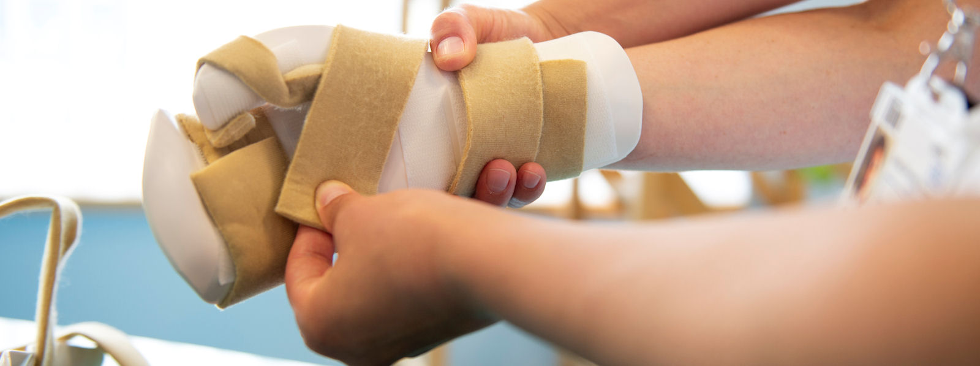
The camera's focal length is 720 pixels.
* **true width of the id badge:** 6.1 centimetres
